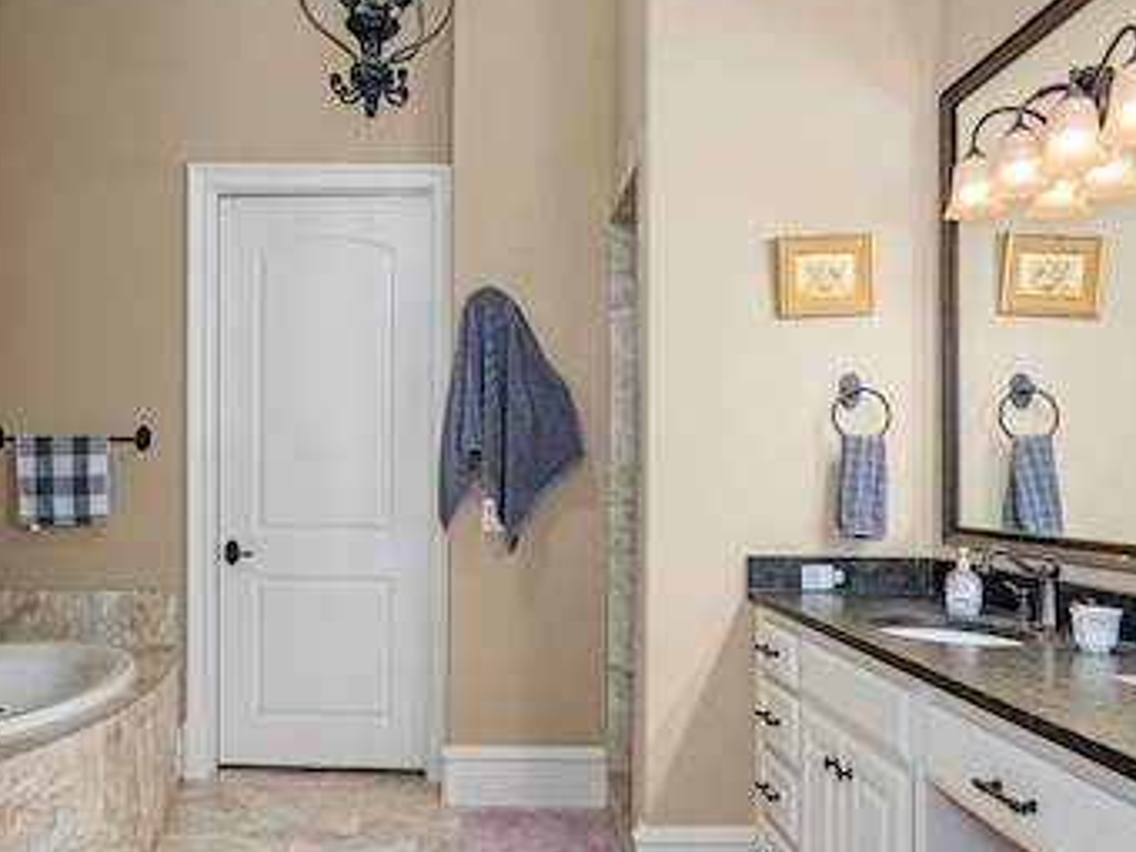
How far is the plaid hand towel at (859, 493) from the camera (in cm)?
272.9
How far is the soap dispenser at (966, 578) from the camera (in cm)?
236.1
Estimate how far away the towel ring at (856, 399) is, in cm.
279.3
